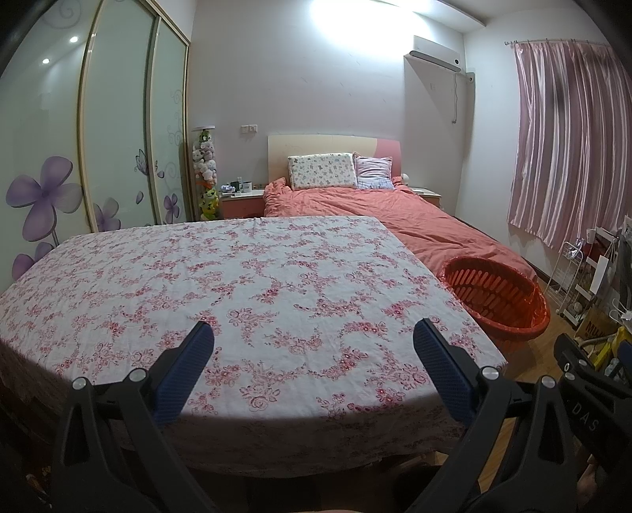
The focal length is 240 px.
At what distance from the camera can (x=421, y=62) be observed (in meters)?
2.035

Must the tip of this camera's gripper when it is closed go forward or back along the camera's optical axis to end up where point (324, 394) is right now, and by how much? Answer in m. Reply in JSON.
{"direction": "forward", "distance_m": 0.081}

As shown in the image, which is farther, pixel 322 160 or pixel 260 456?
pixel 322 160

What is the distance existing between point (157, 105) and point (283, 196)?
4.320ft

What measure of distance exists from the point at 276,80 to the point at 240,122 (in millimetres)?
580

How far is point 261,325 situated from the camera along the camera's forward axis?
0.984 feet

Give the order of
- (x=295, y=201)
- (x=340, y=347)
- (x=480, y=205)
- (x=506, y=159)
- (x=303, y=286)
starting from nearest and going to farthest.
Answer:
(x=340, y=347) < (x=303, y=286) < (x=295, y=201) < (x=506, y=159) < (x=480, y=205)

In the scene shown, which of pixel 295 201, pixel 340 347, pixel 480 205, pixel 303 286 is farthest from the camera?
pixel 480 205

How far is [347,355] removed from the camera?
260 mm

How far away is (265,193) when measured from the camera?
2.083 metres

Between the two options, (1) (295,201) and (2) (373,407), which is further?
(1) (295,201)

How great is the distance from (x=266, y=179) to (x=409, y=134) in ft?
5.744

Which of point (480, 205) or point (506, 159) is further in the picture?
point (480, 205)

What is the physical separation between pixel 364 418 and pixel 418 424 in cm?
8.5

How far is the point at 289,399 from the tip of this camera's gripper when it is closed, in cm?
12.9

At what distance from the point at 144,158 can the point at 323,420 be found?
187.2 cm

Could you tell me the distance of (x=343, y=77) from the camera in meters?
2.061

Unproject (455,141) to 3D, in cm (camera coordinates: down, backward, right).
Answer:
(-155.8, -256.6, 187.1)

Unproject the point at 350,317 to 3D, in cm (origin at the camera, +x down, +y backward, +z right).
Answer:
(8.0, -31.9, 4.7)

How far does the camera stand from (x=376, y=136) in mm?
2419

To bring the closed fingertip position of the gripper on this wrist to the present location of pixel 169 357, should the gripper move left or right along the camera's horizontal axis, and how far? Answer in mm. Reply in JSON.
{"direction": "left", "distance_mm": 54}

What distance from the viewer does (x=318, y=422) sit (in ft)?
0.621

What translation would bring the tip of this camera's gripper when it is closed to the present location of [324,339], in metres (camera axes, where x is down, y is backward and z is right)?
(0.063, -0.150, 0.012)

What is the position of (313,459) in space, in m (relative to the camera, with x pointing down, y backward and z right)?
(0.237, -0.214, -0.002)

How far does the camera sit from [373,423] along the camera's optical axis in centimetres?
19.9

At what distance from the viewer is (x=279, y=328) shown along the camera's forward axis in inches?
11.72

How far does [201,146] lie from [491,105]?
336.5cm
